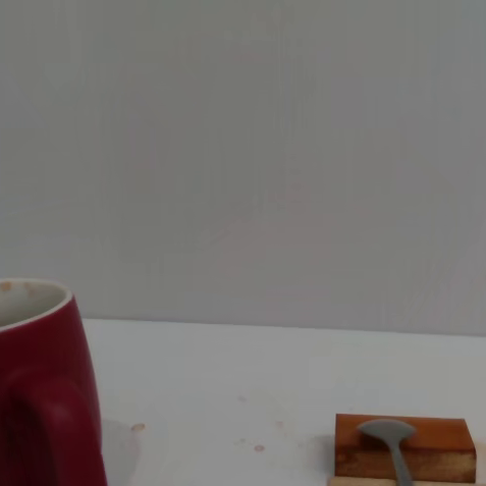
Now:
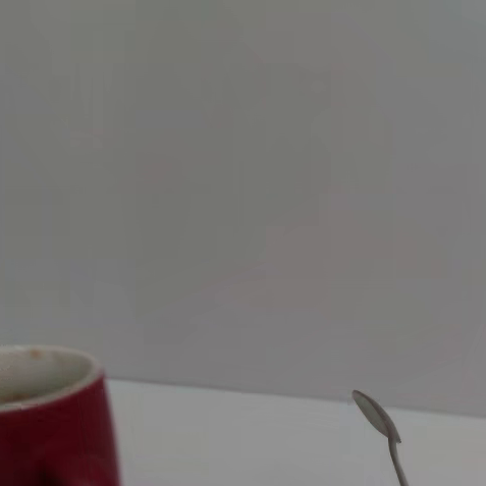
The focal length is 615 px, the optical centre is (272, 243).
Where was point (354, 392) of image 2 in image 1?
[336, 318]
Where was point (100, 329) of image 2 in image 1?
[79, 268]
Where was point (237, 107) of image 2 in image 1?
[205, 30]
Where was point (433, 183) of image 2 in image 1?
[410, 103]
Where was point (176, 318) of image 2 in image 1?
[156, 253]
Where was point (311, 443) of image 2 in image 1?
[293, 367]
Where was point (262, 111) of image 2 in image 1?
[231, 33]
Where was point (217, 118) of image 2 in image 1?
[185, 43]
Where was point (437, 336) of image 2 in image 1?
[417, 259]
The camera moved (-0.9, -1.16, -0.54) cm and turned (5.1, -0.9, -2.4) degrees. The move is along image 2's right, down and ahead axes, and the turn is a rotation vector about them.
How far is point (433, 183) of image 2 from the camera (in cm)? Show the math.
Match in image 1: (410, 103)
Lens distortion: small
Corrected for the turn = (410, 103) rotated by (-5.1, 0.9, 2.4) degrees = (422, 165)
Disparity in y = 165 - 183 = -18 px
Pixels from centre = 165 - 243 = -78 px
Depth = (focal length × move down - pixels from centre × move ahead) / disparity = (615 × (-1.16) - (-78) × (-0.54)) / (-18) = (-713.4 - 42.12) / (-18) = -755.52 / (-18) = 42.0 cm
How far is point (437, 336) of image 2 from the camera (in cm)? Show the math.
Match in image 1: (417, 259)
Lens distortion: small
Corrected for the turn = (417, 259) rotated by (-5.1, 0.9, 2.4) degrees = (426, 321)
Disparity in y = 321 - 336 = -15 px
Pixels from centre = 321 - 243 = 78 px
Depth = (focal length × move down - pixels from centre × move ahead) / disparity = (615 × (-1.16) - 78 × (-0.54)) / (-15) = (-713.4 - (-42.12)) / (-15) = -671.28 / (-15) = 44.8 cm
